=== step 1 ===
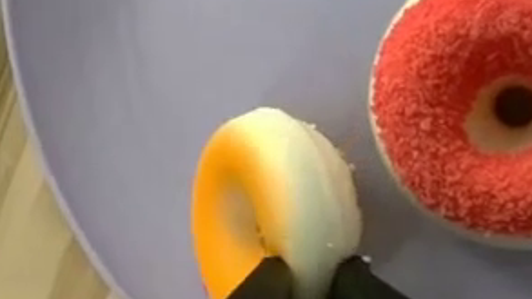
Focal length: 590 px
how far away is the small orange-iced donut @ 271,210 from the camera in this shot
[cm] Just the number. 10.7
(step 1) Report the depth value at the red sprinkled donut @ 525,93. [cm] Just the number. 9.0
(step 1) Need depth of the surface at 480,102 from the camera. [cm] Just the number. 9.4
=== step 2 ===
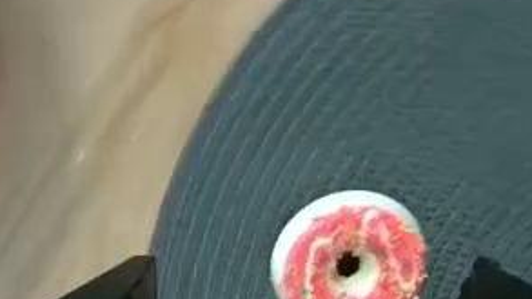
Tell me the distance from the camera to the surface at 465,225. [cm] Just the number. 20.3
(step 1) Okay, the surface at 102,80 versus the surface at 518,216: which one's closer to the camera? surface at 518,216
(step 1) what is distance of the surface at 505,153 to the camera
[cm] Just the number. 9.2
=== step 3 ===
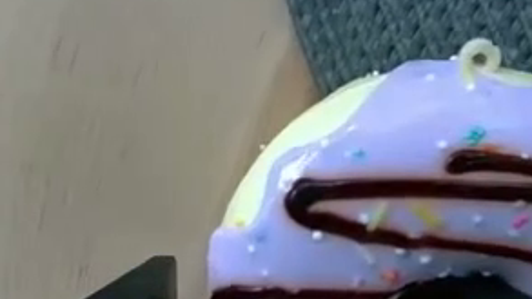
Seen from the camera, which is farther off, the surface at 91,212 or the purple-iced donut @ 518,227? surface at 91,212
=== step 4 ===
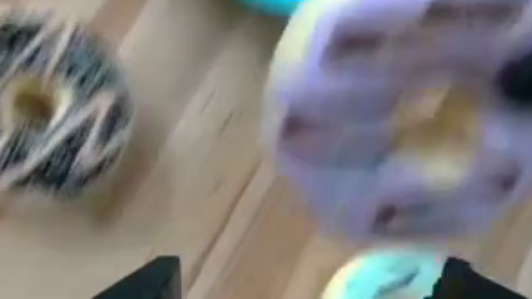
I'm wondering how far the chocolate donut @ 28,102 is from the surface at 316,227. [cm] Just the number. 15.3
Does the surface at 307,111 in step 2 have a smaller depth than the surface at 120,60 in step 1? No
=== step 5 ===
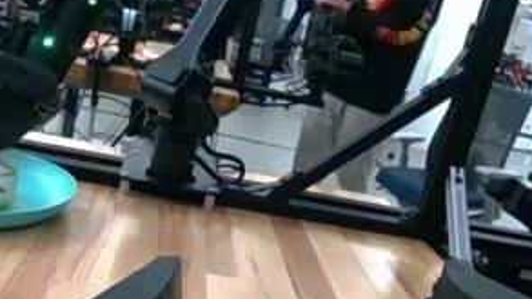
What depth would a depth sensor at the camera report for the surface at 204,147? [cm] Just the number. 78.5
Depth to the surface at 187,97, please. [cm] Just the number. 71.5
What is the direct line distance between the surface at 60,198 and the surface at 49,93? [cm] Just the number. 13.4
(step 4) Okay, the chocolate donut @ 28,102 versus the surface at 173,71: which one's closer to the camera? chocolate donut @ 28,102
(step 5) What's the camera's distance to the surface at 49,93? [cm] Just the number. 53.4
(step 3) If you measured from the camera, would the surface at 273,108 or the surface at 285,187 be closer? surface at 285,187
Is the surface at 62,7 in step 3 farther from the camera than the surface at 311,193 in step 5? No
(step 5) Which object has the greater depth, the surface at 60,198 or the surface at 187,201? surface at 187,201
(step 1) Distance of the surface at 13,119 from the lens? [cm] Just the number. 20.3
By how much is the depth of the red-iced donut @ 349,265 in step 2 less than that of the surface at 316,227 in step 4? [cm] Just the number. 12.8
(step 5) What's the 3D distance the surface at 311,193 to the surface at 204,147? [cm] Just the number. 16.2
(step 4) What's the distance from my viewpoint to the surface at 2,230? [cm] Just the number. 25.3
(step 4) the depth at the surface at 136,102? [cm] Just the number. 28.5
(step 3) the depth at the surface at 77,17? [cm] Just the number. 11.7
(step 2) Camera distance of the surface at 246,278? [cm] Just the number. 19.7
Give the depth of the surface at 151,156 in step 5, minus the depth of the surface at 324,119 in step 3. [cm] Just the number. 69.0
